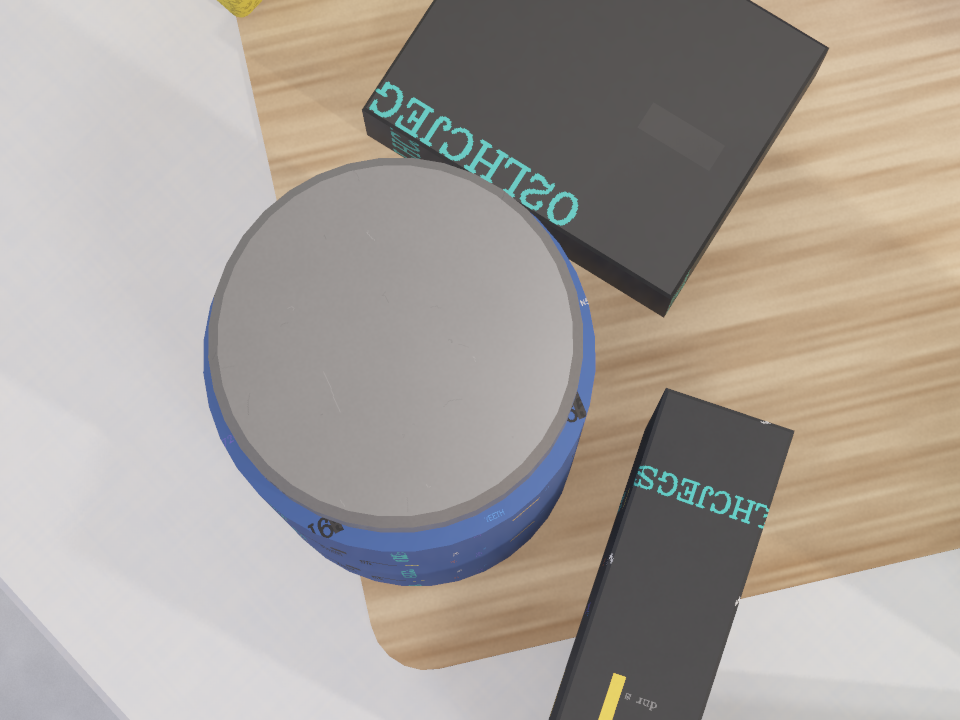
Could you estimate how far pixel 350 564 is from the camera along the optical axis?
0.54 metres

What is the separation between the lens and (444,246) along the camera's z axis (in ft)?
1.50

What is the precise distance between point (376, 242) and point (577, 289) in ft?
0.14

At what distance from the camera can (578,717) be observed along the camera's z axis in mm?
506

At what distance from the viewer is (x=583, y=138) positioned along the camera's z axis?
0.57 m

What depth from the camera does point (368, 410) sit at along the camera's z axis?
45.1 cm

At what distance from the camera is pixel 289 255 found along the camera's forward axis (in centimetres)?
45.6

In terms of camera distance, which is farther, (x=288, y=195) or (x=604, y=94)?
(x=604, y=94)

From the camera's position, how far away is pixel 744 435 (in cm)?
51.5

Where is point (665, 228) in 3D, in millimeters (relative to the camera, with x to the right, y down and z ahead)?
(44, -31, 572)

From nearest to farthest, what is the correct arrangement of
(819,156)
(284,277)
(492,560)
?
(284,277) < (492,560) < (819,156)

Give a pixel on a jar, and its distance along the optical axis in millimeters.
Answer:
[402, 368], 452 millimeters

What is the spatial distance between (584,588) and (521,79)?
12.4 cm

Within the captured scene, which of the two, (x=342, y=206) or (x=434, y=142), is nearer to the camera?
(x=342, y=206)

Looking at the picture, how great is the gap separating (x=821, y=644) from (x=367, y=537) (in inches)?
6.38

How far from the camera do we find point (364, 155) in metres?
0.60

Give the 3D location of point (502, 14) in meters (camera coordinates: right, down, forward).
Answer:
(0.005, -0.083, 0.580)

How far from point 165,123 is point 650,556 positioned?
0.589 ft
